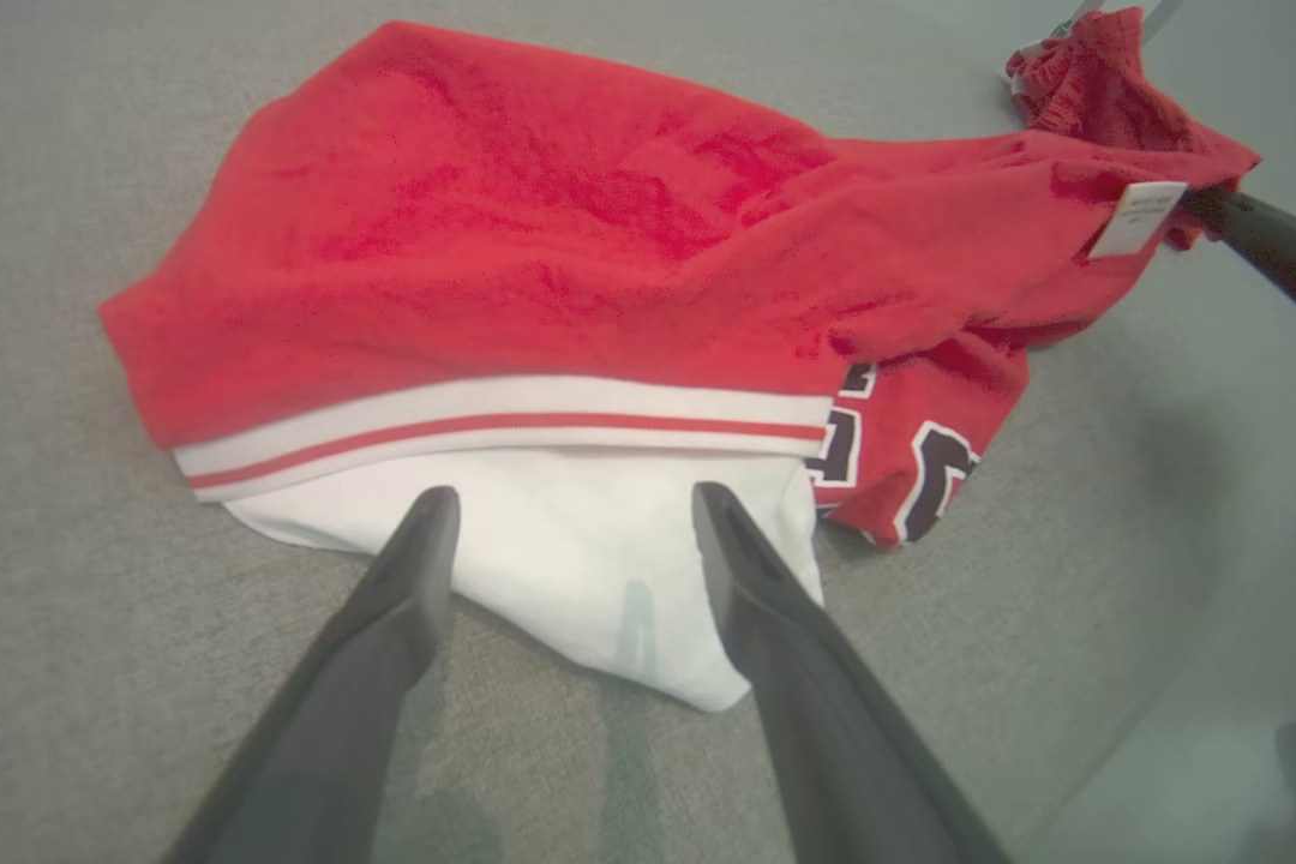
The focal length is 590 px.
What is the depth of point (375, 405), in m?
0.142
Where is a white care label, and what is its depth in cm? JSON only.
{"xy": [1150, 199], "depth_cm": 21.8}
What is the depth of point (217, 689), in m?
0.126
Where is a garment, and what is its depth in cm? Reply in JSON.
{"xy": [532, 283], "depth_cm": 14.3}
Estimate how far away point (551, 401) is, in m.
0.149
